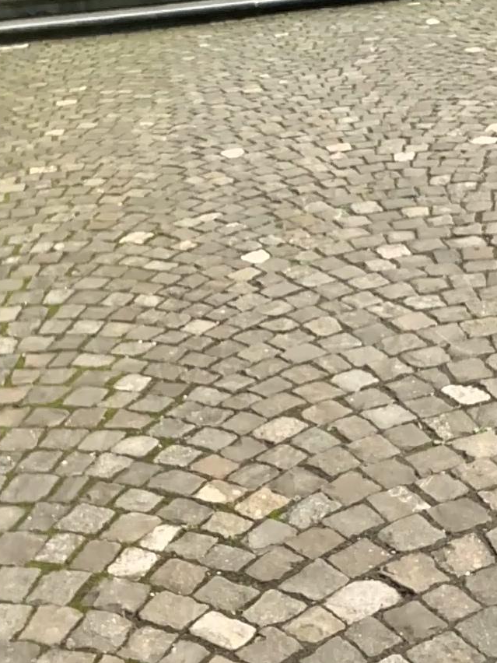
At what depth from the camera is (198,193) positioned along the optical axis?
4.26 metres

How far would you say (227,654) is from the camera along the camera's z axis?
1.98 meters

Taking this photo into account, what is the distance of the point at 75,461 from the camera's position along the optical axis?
2.62 m

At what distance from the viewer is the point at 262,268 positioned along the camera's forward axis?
3.54 m

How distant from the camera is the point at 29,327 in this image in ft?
10.9

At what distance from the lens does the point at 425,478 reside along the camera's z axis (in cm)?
241

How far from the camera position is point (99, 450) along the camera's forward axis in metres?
2.66

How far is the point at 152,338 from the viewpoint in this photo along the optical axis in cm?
316

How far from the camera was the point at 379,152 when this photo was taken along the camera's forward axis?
4.53 m
